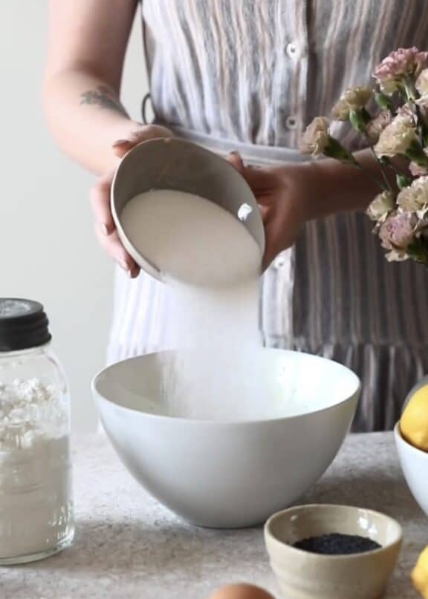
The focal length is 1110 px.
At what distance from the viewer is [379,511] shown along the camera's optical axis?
1003 millimetres

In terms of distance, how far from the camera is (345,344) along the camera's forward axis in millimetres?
1398

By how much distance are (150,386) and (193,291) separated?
0.11 m

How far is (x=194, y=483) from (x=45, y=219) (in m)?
1.34

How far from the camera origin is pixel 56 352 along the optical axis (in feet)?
7.37

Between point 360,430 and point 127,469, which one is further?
point 360,430

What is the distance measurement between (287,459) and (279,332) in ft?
1.58

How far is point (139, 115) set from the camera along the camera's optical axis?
222cm

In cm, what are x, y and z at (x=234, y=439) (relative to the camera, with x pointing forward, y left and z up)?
(90, -2, -11)

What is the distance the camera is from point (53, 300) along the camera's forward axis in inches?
87.9

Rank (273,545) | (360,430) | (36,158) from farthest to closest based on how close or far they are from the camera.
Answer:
1. (36,158)
2. (360,430)
3. (273,545)

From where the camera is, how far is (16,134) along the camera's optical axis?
84.4 inches

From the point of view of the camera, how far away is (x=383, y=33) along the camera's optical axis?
4.39 feet

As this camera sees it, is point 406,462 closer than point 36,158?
Yes

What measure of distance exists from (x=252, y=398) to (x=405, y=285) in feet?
1.36

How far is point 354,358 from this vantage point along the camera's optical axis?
1.40m

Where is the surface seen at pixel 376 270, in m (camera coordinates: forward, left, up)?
(1.42, -0.21, 0.04)

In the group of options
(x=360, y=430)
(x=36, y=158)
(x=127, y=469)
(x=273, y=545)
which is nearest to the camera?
(x=273, y=545)

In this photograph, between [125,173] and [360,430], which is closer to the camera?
[125,173]

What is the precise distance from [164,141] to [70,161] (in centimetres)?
113

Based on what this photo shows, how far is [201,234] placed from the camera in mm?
1093

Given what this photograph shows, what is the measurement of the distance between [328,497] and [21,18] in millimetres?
1350

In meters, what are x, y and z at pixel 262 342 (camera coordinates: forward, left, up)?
(1.40, -0.06, -0.05)
